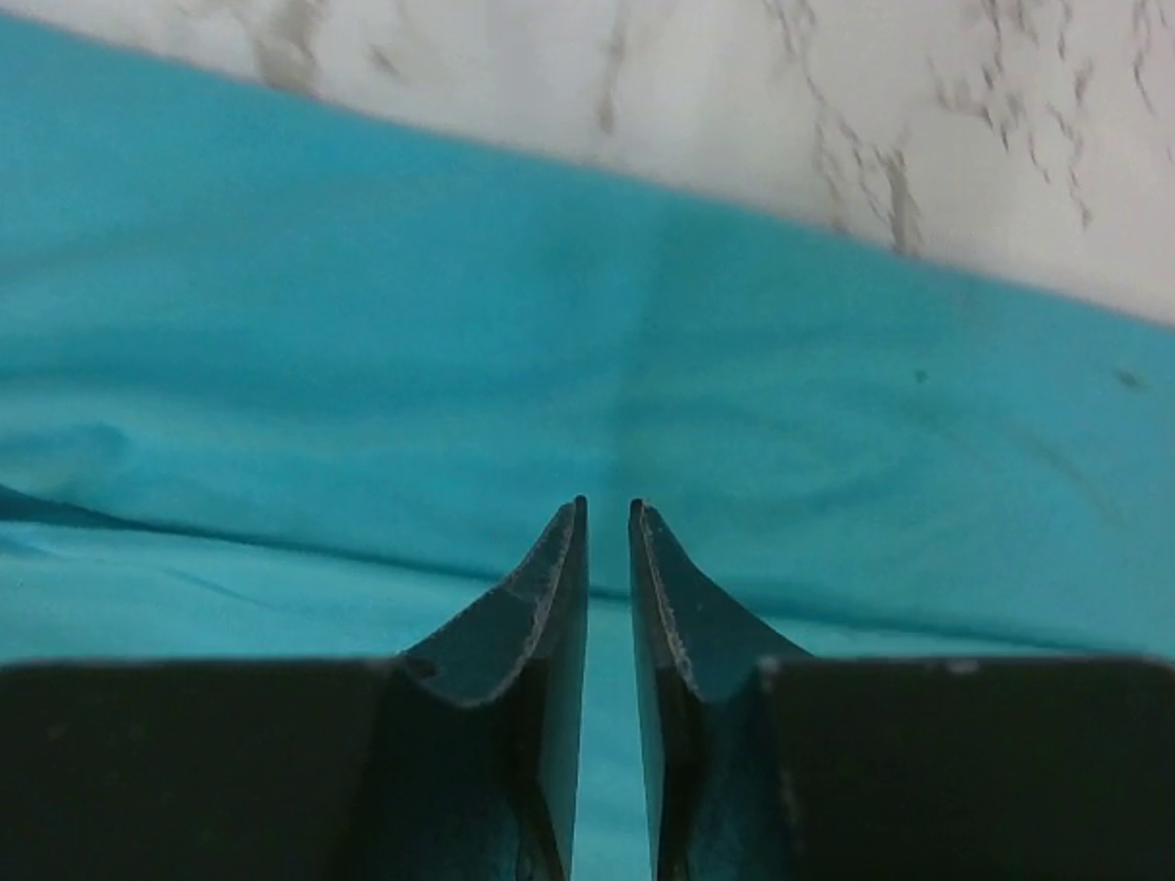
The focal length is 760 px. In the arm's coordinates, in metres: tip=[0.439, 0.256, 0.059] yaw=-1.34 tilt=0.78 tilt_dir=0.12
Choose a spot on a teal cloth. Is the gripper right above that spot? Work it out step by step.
Teal cloth: at (320, 348)
Spot straight below the gripper: (592, 489)
Error right in the picture ≈ -0.063 m
Error up in the picture ≈ 0.034 m
Picture right, in the arm's axes = (cos(yaw), sin(yaw)) = (cos(-1.34), sin(-1.34)) = (0.229, -0.973)
Picture up, in the arm's axes = (-sin(yaw), cos(yaw)) = (0.973, 0.229)
Move = error right × picture right + error up × picture up = -0.063 × (0.229, -0.973) + 0.034 × (0.973, 0.229) = (0.019, 0.069) m
Goal = tip + move = (0.439, 0.256) + (0.019, 0.069) = (0.458, 0.325) m
Length of the move = √(0.019² + 0.069²) = 0.072 m
Lined up (within 0.02 m)? 0.072 ≥ 0.02, so no
